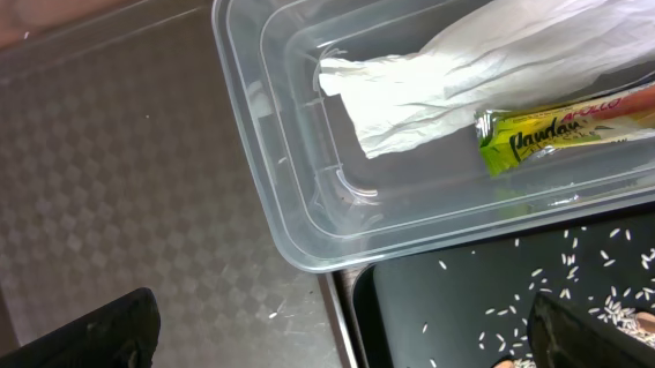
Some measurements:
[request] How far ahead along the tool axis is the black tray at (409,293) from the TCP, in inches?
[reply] Around 5.3 inches.
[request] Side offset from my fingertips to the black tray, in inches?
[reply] 1.9 inches to the right.
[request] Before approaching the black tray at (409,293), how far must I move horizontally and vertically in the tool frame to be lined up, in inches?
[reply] 1.9 inches to the right; 4.2 inches down.
